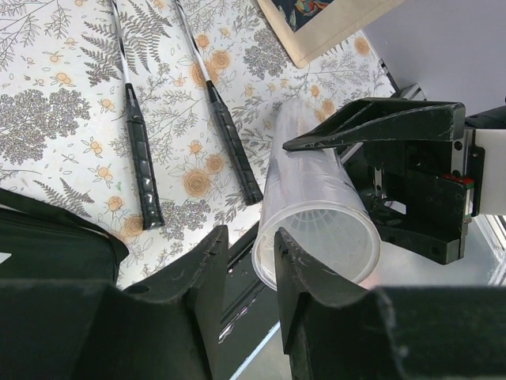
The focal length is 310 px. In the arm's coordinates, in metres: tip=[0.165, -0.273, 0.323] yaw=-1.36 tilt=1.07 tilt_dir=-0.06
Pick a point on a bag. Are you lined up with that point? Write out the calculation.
Bag: pixel (53, 245)
Where the gripper would land if lowered straight down: (151, 234)
Error right in the picture ~ -0.115 m
Error up in the picture ~ -0.014 m
Picture right, in the arm's axes = (cos(yaw), sin(yaw)) = (cos(-1.36), sin(-1.36)) = (0.209, -0.978)
Picture up, in the arm's axes = (-sin(yaw), cos(yaw)) = (0.978, 0.209)
Move = error right * picture right + error up * picture up = -0.115 * (0.209, -0.978) + (-0.014) * (0.978, 0.209) = (-0.038, 0.110) m
Goal = tip + move = (0.165, -0.273) + (-0.038, 0.110) = (0.127, -0.163) m
Length of the move = sqrt((-0.038)**2 + 0.110**2) = 0.116 m
Lined up (within 0.02 m)? 0.116 >= 0.02, so no
